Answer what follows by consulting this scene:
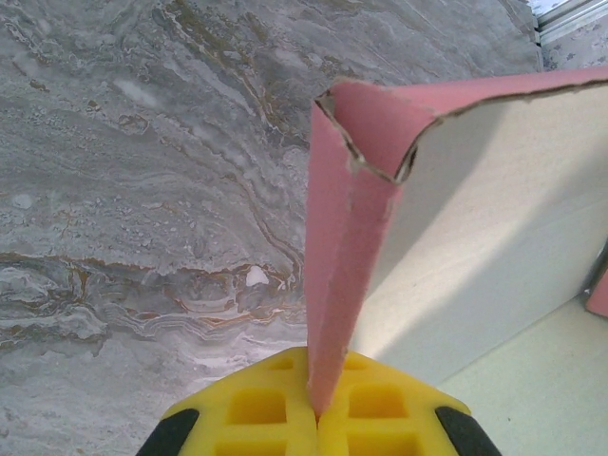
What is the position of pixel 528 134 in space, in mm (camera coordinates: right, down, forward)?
(52, -22, 87)

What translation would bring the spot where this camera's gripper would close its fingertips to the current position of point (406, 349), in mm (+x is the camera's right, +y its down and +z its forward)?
(30, 4, 28)

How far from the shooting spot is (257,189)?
0.342 meters

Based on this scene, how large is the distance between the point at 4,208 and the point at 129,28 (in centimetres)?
16.6

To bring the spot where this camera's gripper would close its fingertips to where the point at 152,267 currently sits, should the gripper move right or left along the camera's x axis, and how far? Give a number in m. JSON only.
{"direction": "left", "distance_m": 0.122}

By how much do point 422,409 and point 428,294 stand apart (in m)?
0.051

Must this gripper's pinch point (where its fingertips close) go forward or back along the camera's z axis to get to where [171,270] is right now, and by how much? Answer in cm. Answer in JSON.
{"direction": "forward", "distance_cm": 20.2}

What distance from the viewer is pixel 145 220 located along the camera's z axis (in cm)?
28.9

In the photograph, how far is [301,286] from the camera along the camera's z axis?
358 mm

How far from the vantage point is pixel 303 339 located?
13.89 inches

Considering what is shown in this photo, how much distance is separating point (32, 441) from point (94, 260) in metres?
0.120

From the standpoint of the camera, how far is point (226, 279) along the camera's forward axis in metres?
0.319

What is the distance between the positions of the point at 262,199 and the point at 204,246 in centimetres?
6.9

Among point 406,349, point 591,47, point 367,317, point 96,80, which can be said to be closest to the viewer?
point 367,317

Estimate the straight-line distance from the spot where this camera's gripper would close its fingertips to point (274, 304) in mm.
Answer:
252

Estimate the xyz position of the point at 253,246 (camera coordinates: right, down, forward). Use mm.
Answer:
(-50, 16, 335)

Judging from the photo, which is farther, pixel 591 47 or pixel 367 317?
pixel 591 47

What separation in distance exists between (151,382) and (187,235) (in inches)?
4.54

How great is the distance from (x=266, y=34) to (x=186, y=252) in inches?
8.85

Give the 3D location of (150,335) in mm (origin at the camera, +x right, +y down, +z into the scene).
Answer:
(-121, 82, 283)

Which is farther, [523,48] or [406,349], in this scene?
[523,48]

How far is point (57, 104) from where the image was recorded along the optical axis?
0.264 m

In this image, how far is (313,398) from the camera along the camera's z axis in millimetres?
64

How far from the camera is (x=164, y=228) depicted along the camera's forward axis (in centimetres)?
29.6

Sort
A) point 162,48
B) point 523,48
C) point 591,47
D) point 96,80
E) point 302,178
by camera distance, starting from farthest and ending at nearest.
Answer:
point 591,47 → point 523,48 → point 302,178 → point 162,48 → point 96,80

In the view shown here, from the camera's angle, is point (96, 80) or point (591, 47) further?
point (591, 47)

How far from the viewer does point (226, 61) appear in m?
0.337
